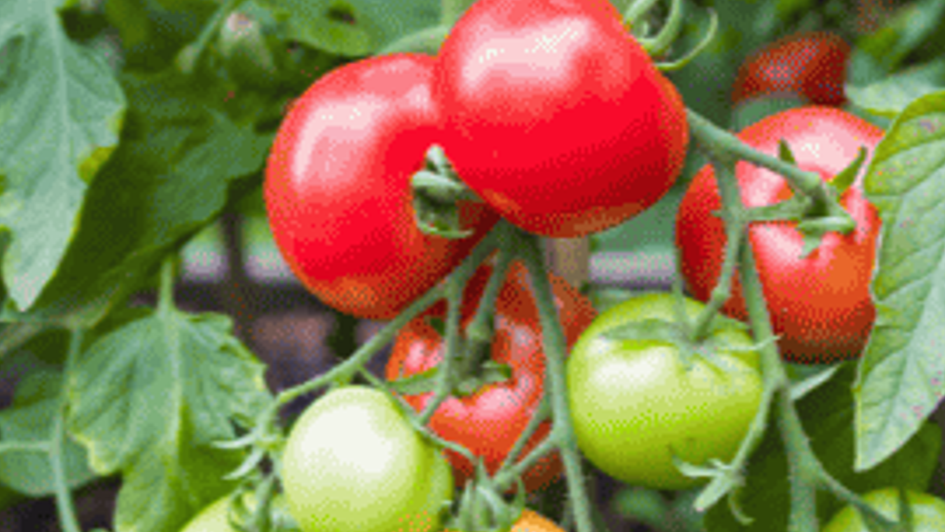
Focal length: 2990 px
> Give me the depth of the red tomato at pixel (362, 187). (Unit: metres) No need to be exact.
I'd say 0.76 m.
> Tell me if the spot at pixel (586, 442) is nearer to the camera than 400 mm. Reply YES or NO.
NO
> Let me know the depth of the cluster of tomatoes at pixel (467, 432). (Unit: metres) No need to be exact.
Maybe 0.77 m.
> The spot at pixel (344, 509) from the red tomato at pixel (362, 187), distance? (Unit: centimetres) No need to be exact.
Approximately 8 cm.
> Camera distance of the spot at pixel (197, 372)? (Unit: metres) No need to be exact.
Estimated at 0.85 m.
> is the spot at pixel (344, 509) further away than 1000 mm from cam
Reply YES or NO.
NO
